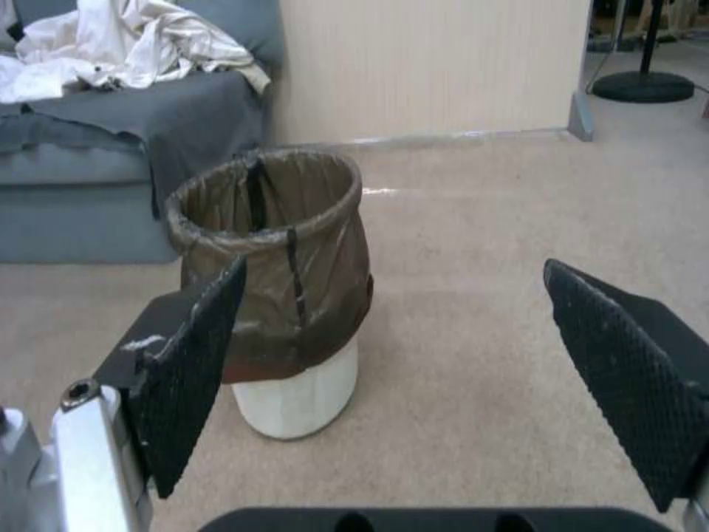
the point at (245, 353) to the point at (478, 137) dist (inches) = 48.9
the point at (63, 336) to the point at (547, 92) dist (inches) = 61.8
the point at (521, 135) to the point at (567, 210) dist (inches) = 21.6
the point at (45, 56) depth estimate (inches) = 41.9
